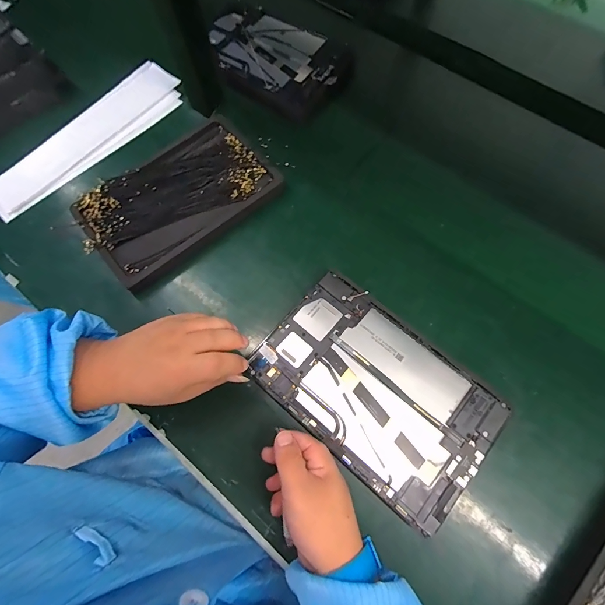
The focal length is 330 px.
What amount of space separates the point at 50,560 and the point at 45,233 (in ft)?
1.312

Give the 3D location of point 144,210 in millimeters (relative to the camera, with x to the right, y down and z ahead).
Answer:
(-212, -124, 438)

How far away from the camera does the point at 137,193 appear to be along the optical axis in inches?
17.53

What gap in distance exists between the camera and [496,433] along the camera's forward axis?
1.063 ft

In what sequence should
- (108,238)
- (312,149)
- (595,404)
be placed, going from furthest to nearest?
1. (312,149)
2. (108,238)
3. (595,404)

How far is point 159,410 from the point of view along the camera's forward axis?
14.44 inches

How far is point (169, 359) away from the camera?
267 millimetres

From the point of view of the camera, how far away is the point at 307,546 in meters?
0.246

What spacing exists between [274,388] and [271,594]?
7.49 inches

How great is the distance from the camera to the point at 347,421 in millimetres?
335

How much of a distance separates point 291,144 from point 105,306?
329mm

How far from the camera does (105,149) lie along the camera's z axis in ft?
1.637

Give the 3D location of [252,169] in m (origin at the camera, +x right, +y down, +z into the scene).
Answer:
(-0.069, -0.184, 0.451)

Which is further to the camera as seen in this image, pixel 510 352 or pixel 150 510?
pixel 510 352

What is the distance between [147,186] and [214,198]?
0.094 m

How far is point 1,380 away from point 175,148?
0.364 metres

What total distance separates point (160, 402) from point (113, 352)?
0.058m

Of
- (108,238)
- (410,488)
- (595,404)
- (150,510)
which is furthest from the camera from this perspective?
(108,238)

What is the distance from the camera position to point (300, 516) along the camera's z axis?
255mm

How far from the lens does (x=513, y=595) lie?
306 millimetres

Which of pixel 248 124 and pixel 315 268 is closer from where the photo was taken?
pixel 315 268

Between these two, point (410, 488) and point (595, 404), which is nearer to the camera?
point (410, 488)

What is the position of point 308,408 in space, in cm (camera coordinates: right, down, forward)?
(0.6, 11.0, 33.9)
